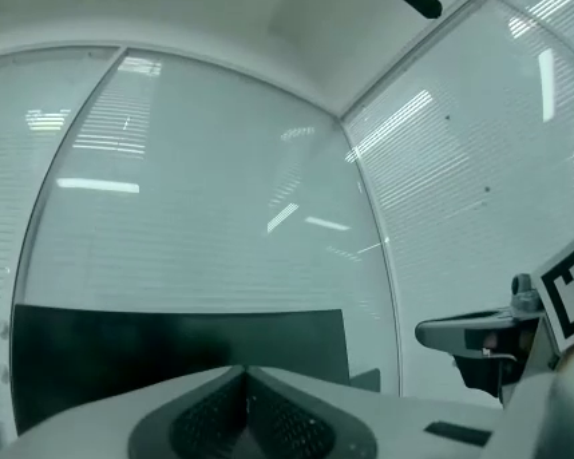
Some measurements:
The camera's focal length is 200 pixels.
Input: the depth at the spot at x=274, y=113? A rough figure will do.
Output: 35 inches.
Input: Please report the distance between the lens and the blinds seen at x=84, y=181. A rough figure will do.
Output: 14 inches.
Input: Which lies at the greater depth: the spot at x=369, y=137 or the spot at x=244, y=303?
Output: The spot at x=369, y=137.
